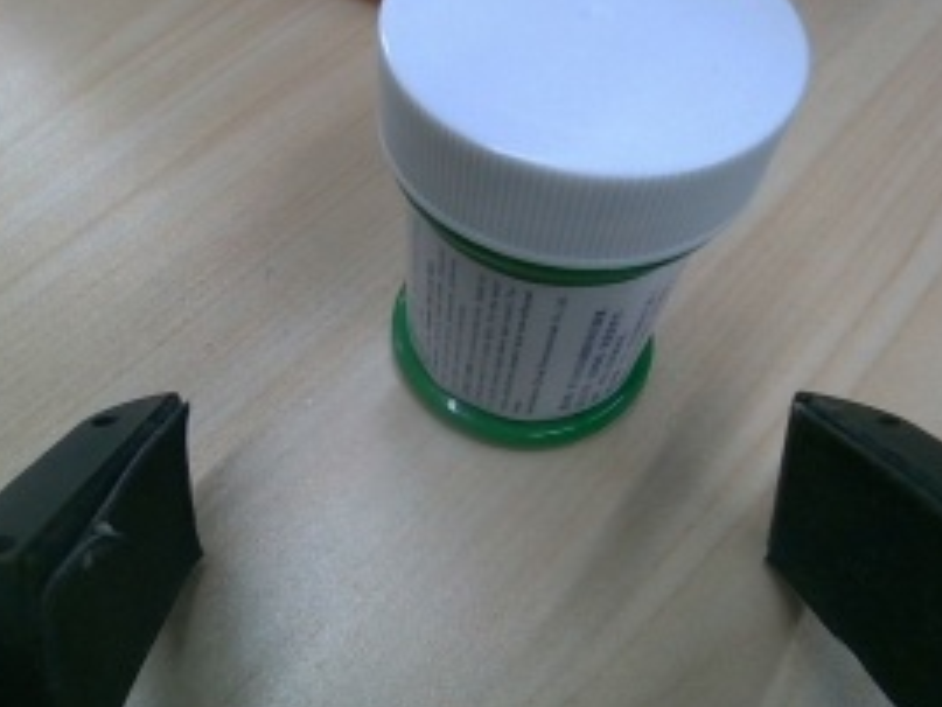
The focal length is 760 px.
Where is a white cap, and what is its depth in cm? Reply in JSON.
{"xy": [593, 85], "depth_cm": 6.7}
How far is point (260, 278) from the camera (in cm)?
12.4
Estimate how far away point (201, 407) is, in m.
0.113
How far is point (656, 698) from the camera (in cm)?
9.5
